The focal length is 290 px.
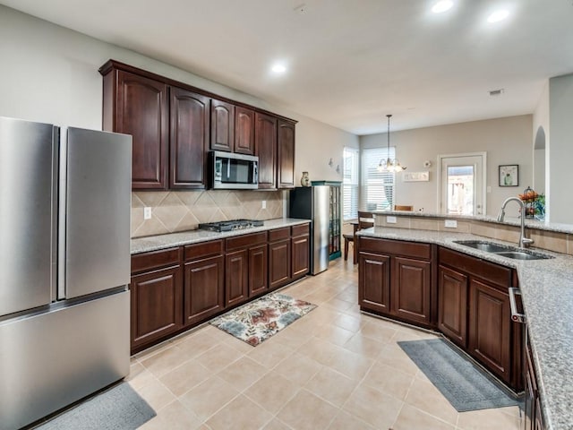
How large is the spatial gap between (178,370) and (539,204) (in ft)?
15.2

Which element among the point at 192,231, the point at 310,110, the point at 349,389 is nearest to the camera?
the point at 349,389

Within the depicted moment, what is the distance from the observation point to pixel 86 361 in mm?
1945

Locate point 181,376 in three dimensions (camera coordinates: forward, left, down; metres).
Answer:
(2.21, 0.79, 1.21)

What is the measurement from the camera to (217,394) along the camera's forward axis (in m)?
2.02

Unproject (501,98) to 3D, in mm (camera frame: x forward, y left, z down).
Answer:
(4340, -3175, -1723)

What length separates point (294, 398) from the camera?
199 centimetres

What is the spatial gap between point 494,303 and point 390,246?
1060 millimetres

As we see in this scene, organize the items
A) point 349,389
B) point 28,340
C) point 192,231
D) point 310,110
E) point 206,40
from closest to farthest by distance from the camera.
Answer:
point 28,340
point 349,389
point 206,40
point 192,231
point 310,110

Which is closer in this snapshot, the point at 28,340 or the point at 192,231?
the point at 28,340

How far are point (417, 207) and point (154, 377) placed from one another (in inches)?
235

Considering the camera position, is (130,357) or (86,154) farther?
(130,357)

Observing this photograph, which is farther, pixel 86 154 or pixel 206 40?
pixel 206 40

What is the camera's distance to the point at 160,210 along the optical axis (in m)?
3.17

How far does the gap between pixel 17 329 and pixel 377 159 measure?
6.88 metres

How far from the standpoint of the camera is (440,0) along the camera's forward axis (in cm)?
209

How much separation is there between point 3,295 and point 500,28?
4.00 meters

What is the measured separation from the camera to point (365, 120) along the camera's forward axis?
227 inches

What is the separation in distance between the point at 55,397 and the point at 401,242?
9.71 feet

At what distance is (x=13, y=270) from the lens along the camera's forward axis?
165 centimetres

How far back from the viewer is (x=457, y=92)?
4113 mm

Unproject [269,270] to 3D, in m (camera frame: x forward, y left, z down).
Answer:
(3.83, 0.23, 0.73)

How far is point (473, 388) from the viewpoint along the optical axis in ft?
6.76
